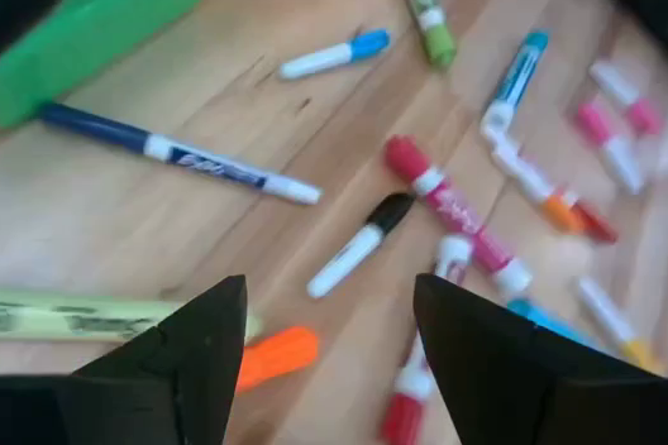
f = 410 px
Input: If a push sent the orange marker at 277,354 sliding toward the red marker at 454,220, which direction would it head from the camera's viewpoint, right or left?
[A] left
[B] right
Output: [B]
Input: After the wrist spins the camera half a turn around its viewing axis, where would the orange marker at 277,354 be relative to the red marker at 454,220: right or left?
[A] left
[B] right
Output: [B]
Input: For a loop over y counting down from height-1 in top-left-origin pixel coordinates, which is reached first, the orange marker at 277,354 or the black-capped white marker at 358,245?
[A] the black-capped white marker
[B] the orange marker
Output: [B]
